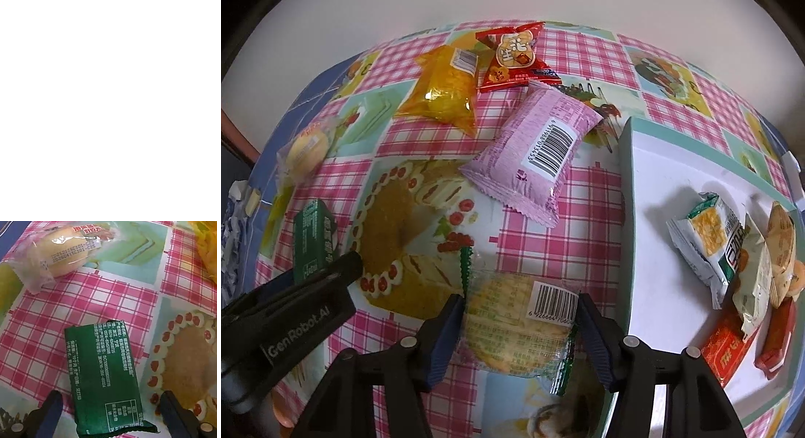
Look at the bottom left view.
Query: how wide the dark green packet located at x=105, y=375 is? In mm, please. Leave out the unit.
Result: 41
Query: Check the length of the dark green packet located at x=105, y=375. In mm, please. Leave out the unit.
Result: 71
